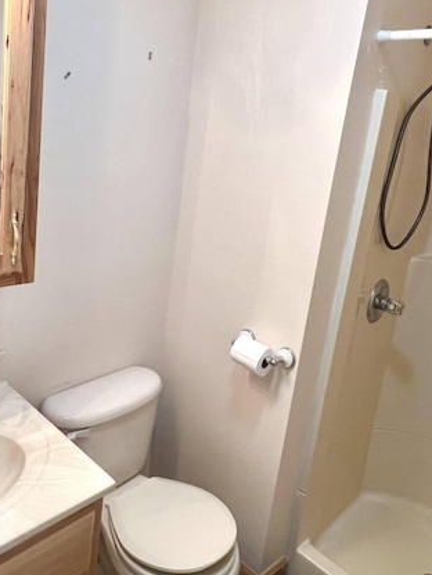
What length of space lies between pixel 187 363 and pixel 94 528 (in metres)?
0.79

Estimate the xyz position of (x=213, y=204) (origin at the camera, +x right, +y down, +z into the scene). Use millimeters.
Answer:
(-13, -294, 1658)

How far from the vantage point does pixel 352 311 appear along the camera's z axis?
1659mm

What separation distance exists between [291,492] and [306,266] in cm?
83

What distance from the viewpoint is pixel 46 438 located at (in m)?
1.19

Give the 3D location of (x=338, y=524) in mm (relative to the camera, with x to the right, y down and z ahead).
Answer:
(491, 956, 2141)

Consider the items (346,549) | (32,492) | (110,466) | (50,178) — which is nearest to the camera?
(32,492)

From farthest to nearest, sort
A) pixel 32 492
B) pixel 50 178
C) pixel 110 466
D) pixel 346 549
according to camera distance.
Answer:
pixel 346 549, pixel 110 466, pixel 50 178, pixel 32 492

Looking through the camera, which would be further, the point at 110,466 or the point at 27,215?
the point at 110,466

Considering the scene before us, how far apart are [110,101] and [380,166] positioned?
0.85 metres

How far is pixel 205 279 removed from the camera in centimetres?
174

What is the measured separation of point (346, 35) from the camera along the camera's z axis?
127 centimetres

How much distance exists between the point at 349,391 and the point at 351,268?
0.56 meters

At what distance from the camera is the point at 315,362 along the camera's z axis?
1.62 meters

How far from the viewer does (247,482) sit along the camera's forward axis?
1.76m

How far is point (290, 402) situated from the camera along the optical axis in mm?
1581

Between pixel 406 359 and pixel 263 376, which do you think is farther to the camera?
pixel 406 359

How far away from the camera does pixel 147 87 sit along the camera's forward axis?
1.48 metres

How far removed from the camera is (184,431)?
1921 mm

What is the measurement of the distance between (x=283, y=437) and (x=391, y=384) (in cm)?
80

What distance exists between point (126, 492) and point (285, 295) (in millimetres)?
791

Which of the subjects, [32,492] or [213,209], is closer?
[32,492]

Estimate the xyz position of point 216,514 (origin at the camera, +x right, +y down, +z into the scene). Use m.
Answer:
(-0.01, 0.67, 1.54)
